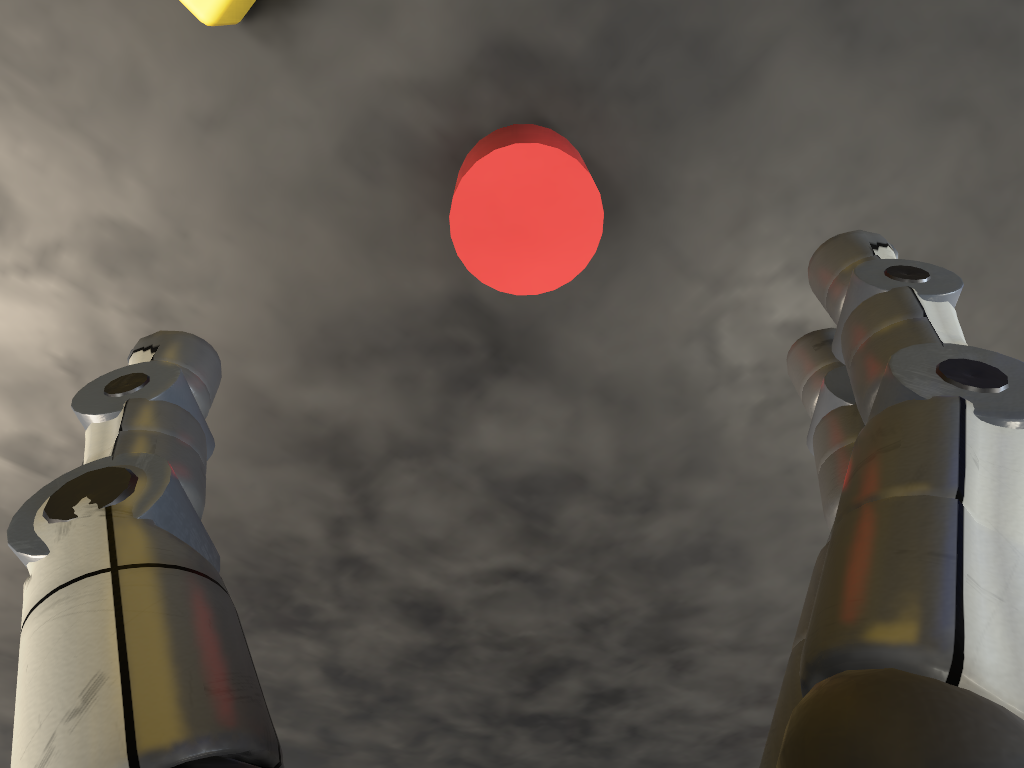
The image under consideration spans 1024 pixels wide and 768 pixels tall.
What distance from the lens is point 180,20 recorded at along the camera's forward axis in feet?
0.545

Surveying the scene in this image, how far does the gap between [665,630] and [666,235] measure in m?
0.261

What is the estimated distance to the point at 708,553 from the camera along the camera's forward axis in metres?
0.311

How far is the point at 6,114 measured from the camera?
0.180m

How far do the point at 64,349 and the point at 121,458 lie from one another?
19.3 cm

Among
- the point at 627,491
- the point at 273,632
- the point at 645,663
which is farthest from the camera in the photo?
the point at 645,663

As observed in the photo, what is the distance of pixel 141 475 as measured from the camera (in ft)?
0.264

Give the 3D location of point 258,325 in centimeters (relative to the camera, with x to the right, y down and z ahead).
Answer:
(-10.3, -2.4, 22.5)

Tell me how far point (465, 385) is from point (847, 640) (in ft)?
0.672

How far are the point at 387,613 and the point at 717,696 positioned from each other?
24.9 cm

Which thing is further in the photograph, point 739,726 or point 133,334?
point 739,726

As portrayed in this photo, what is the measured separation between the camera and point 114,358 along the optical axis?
0.232 meters

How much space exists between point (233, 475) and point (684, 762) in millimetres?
435

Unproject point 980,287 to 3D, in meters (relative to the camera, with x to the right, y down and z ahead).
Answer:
(0.186, -0.038, 0.221)

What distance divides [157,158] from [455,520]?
20.2 cm

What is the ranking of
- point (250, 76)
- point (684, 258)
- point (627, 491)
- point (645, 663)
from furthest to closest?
point (645, 663) > point (627, 491) > point (684, 258) > point (250, 76)

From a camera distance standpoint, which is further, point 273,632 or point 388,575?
point 273,632

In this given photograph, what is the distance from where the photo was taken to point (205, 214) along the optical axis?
0.653 ft

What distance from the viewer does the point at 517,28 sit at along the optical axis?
0.554ft

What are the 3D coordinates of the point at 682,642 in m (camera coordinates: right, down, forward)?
(0.111, 0.168, 0.362)

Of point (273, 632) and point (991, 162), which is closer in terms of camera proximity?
point (991, 162)

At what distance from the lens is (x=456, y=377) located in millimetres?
241

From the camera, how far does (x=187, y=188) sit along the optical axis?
19.4 centimetres
